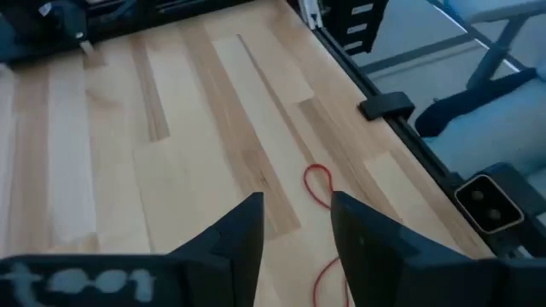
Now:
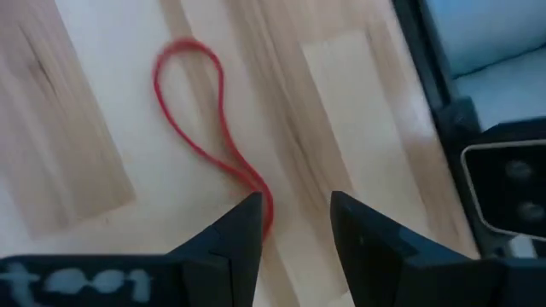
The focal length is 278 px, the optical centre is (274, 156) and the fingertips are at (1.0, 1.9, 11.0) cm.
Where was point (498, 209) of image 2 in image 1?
[480, 217]
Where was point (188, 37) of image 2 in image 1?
[314, 163]
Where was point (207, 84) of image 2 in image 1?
[324, 180]
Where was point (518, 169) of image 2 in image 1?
[478, 194]
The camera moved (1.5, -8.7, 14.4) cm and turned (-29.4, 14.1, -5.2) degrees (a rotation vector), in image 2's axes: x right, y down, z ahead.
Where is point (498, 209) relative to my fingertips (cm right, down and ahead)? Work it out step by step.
Match in image 1: (480, 217)
Lens distortion: small
With the camera's turn undone = (480, 217) rotated by (29.4, -14.1, 5.2) degrees = (390, 86)
Parallax in y = 86 - 209 = -123 px
Pixels from centre = 86 - 156 = -70 px
Depth = (focal length · move down - pixels from centre · move ahead) / parallax = (278 · (-8.7) - (-70) · 14.4) / (-123) = (-2418.6 - (-1008)) / (-123) = -1410.6 / (-123) = 11.5 cm
Right of the camera = (x - centre x) · depth / focal length = (498 - 274) · 11.5 / 278 = 9.3 cm
Down from the camera = (y - centre y) · depth / focal length = (209 - 156) · 11.5 / 278 = 2.2 cm
Offset = (right, down, depth) - fingertips = (9.3, 2.2, 11.5) - (1.0, 1.9, 11.0) = (8.3, 0.3, 0.5) cm
Would the fingertips close on that exact spot? no
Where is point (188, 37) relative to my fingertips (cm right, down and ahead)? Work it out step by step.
Match in image 1: (314, 163)
Lens distortion: small
With the camera's turn undone = (314, 163) rotated by (29.4, -14.1, 5.2) degrees = (251, 9)
Parallax in x = 251 - 188 = 63 px
Pixels from centre = 251 - 274 = -23 px
Depth = (focal length · move right - pixels from centre · move ahead) / parallax = (278 · 1.5 - (-23) · 14.4) / 63 = (417 - (-331.2)) / 63 = 748.2 / 63 = 11.9 cm
Right of the camera = (x - centre x) · depth / focal length = (188 - 274) · 11.9 / 278 = -3.7 cm
Down from the camera = (y - centre y) · depth / focal length = (37 - 156) · 11.9 / 278 = -5.1 cm
Offset = (right, down, depth) - fingertips = (-3.7, -5.1, 11.9) - (1.0, 1.9, 11.0) = (-4.7, -7.0, 0.9) cm
Would the fingertips close on that exact spot? no
